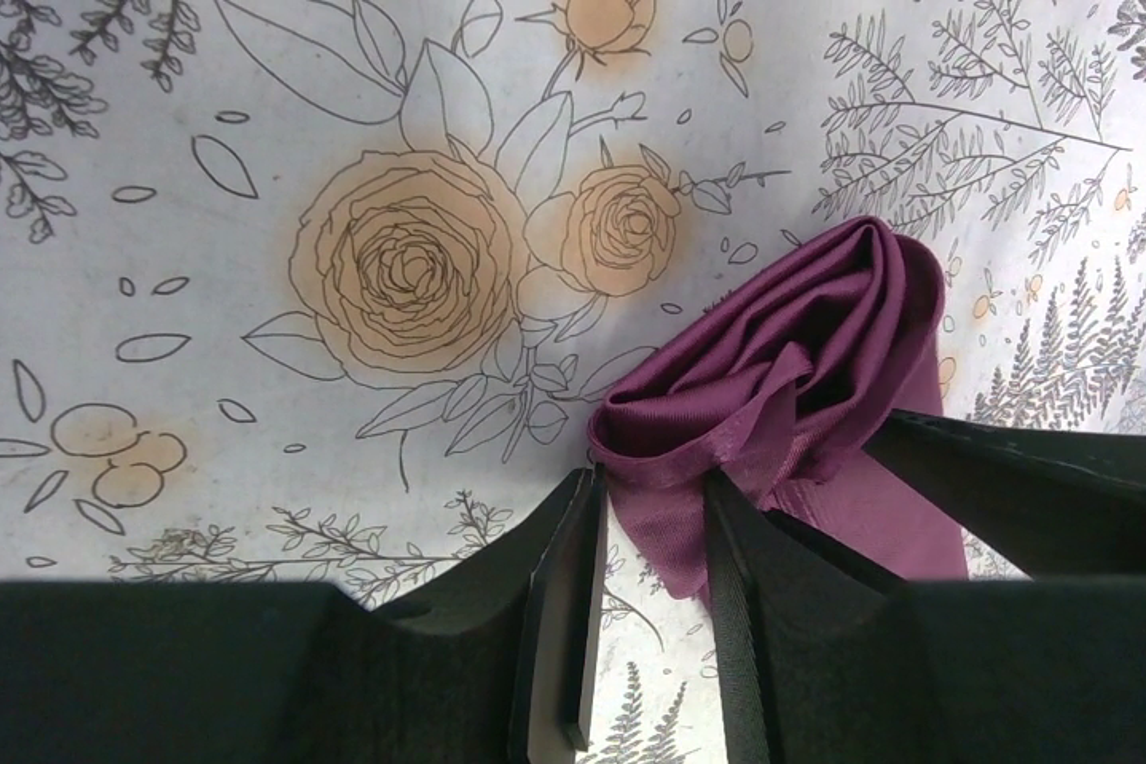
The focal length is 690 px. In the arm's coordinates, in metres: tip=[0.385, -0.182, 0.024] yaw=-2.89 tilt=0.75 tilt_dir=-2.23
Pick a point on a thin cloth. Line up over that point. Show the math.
Thin cloth: pixel (762, 397)
Where the gripper would land: (649, 476)
Error right in the picture ≈ 0.018 m
Error up in the picture ≈ 0.020 m
Picture right, in the arm's axes = (cos(yaw), sin(yaw)) = (cos(-2.89), sin(-2.89)) = (-0.969, -0.249)
Picture up, in the arm's axes = (-sin(yaw), cos(yaw)) = (0.249, -0.969)
Move = error right × picture right + error up × picture up = 0.018 × (-0.969, -0.249) + 0.020 × (0.249, -0.969) = (-0.012, -0.024) m
Target = tip + move = (0.385, -0.182) + (-0.012, -0.024) = (0.373, -0.206) m
Length of the move = √((-0.012)² + (-0.024)²) = 0.027 m
Lined up before moving (within 0.02 m)? 0.027 ≥ 0.02, so no
